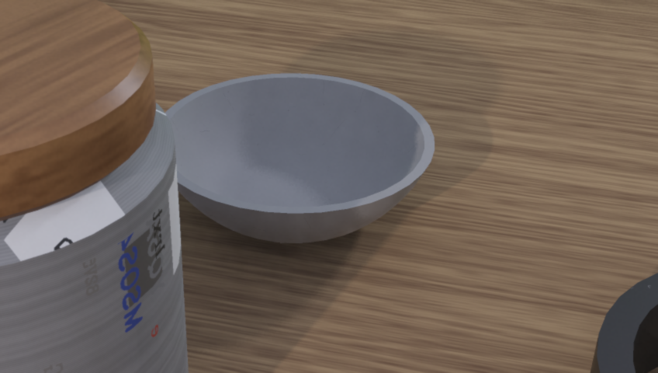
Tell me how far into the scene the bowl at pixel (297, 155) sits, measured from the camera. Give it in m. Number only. 0.336
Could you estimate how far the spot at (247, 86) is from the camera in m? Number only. 0.336
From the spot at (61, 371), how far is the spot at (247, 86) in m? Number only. 0.169
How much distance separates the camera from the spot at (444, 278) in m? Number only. 0.290
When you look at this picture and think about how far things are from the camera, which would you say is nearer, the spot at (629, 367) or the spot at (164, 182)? spot at (164, 182)
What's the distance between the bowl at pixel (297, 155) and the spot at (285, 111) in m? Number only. 0.015
